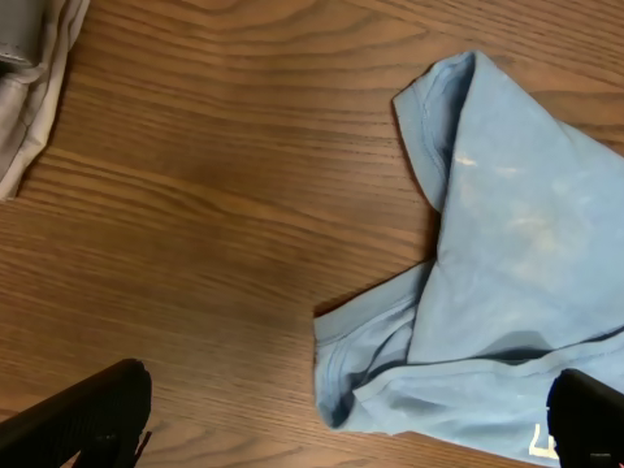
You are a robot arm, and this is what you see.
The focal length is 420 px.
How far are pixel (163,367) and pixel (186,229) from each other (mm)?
It comes to 94 millimetres.
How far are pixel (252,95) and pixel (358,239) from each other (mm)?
It comes to 107 millimetres.
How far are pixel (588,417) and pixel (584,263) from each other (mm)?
It comes to 205 millimetres.
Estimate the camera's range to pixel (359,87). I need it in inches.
The depth is 10 inches.
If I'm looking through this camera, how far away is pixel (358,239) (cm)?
26 centimetres from the camera.
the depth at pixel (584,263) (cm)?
Roughly 24 centimetres.
